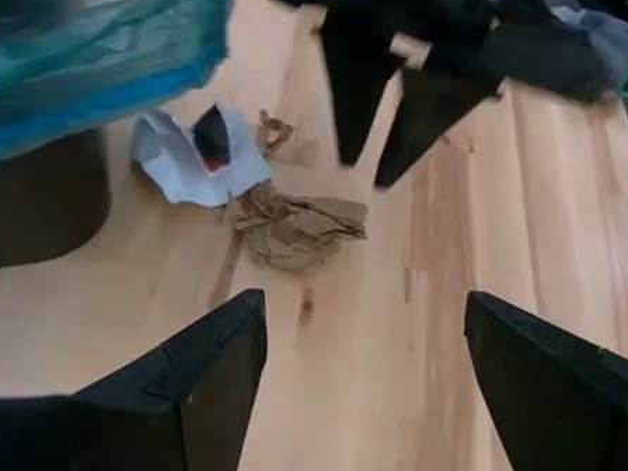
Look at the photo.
- Can you tell me whether point (296, 101) or the white wrapper at (194, 161) is closer to the camera?
- That's the white wrapper at (194, 161).
- What depth would a depth sensor at the camera report for the crumpled brown paper scrap at (297, 230)?
- 11.6 inches.
- How much farther from the camera is point (585, 163) than point (24, 111)?
- 11.4 inches more distance.
- Point (429, 77) is how far from the camera?
- Estimated at 8.1 inches.
- Can you estimate how far point (585, 163) is from point (296, 101)?
- The distance is about 11.1 inches.
